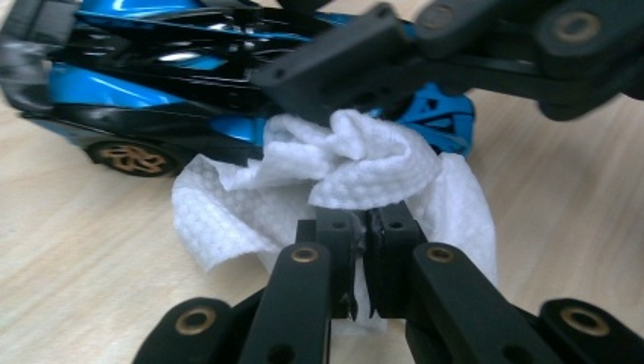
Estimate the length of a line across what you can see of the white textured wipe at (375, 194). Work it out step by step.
True size ≈ 8.8 cm
Edges: (175, 185), (485, 200)
Size in pixels = √((485 - 175)² + (200 - 185)²) = 310 px
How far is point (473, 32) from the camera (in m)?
0.061
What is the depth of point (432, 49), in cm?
6.4
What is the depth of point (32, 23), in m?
0.088
